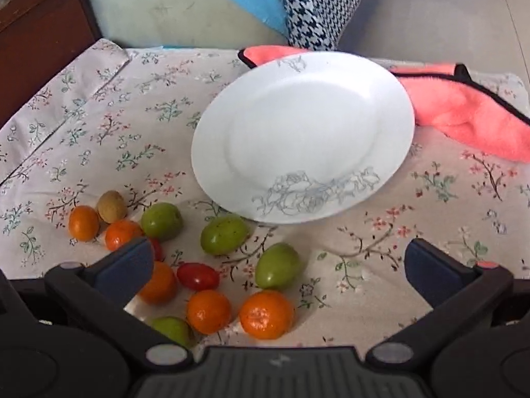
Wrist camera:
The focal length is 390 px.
> The white plate at 303,137, the orange at 265,315: which is bigger in real life? Format: JSON
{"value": "white plate"}
> In terms of the image's left and right, which way does the smaller tomato at 194,276 go to reach the white plate at 303,137? Format: JSON
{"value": "right"}
> From the camera's point of view, does the orange at 265,315 need to move closer or farther to get to the white plate at 303,137? Format: JSON
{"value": "farther"}
> Vertically in the frame, which direction is the smaller tomato at 194,276 from the white plate at 303,137: down or up? Format: JSON
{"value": "down"}
> Which way, up or down in the image, would the orange at 265,315 have to slide to end up at the white plate at 303,137? Format: JSON
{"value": "up"}
